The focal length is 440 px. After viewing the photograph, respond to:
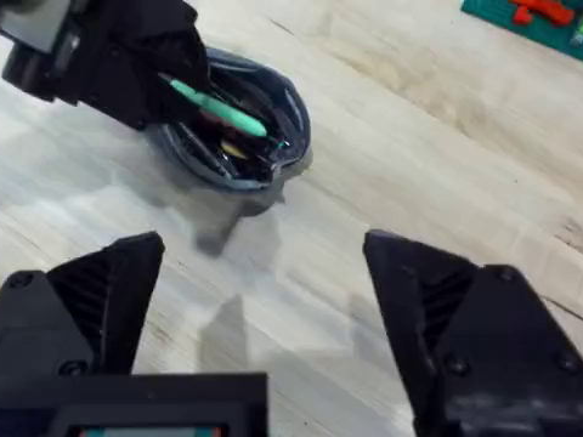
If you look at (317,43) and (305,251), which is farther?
(317,43)

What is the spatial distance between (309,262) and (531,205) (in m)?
0.231

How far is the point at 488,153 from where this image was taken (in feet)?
1.546

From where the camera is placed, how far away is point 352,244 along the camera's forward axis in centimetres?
44.2

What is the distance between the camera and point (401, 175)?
0.461 m

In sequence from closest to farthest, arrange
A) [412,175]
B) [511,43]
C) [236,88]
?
[236,88], [412,175], [511,43]

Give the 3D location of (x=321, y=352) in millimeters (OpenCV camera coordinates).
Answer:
(27, 125, 419)

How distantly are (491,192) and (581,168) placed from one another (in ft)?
0.322

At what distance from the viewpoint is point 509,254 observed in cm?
45.0

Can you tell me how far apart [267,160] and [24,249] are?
0.254m

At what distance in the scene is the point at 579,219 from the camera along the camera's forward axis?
1.517ft

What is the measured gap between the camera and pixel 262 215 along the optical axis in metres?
0.443

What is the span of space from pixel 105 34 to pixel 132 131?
8.86 inches

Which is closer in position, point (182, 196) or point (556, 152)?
point (182, 196)

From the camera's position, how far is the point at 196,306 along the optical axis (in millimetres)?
420

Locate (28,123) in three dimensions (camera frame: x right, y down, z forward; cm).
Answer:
(-27.6, -10.0, 44.6)

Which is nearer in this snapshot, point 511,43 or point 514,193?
point 514,193

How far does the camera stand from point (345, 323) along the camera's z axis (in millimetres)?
426

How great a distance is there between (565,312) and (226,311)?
0.321 meters

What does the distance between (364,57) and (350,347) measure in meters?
0.304

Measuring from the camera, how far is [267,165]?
16.14 inches

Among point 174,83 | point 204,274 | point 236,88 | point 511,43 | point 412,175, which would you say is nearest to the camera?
point 174,83

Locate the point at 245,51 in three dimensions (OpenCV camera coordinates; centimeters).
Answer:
(-5.0, -18.2, 47.9)
